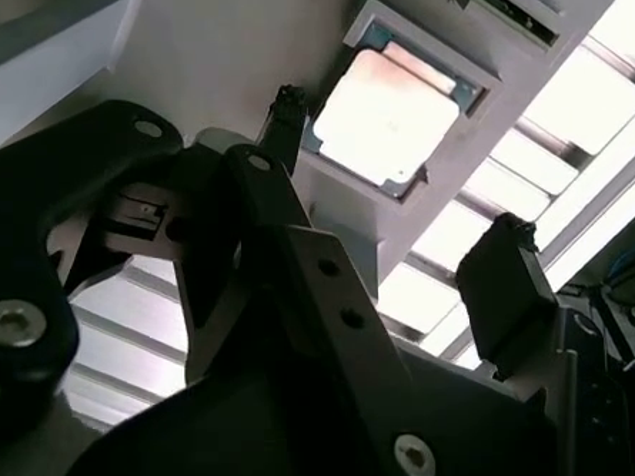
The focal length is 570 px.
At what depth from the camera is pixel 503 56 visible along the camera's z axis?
0.201 meters

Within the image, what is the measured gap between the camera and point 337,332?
0.075 meters

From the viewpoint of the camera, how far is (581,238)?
0.252 metres

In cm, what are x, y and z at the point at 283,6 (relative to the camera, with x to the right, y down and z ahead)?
(-1.2, -8.2, 19.9)

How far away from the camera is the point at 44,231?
0.077 m

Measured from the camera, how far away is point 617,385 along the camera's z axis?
0.097m

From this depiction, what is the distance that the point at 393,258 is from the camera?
258mm

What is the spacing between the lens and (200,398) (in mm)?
69

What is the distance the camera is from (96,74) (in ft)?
0.718

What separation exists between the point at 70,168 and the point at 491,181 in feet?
0.622

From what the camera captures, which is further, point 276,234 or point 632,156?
point 632,156

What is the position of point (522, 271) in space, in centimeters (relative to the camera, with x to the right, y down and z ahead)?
(4.8, 0.8, 13.1)

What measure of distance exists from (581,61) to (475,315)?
0.127 metres

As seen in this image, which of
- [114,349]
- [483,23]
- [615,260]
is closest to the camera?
[483,23]

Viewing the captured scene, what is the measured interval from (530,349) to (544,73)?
0.127m

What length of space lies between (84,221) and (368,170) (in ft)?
0.466

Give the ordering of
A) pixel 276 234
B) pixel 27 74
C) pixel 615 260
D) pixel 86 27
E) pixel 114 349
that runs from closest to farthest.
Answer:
pixel 276 234, pixel 27 74, pixel 86 27, pixel 114 349, pixel 615 260

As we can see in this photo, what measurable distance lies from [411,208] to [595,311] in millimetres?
1115

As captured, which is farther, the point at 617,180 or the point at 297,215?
the point at 617,180

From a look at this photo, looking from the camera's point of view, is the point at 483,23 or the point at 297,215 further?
the point at 483,23

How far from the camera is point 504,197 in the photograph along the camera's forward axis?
24.4 centimetres

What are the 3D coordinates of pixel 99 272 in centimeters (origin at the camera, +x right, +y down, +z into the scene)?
(-3.7, 0.6, 9.9)
